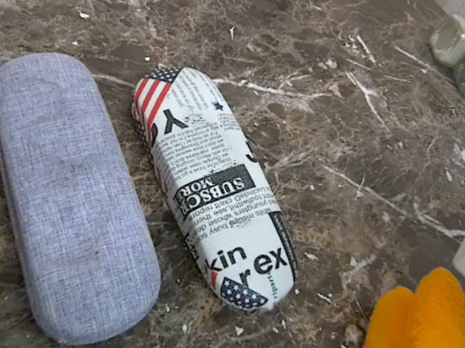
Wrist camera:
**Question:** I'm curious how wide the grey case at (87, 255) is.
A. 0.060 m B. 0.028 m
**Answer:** A. 0.060 m

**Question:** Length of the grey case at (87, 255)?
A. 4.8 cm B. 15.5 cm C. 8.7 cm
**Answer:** B. 15.5 cm

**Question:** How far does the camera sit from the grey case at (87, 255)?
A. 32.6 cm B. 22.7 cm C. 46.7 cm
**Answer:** B. 22.7 cm

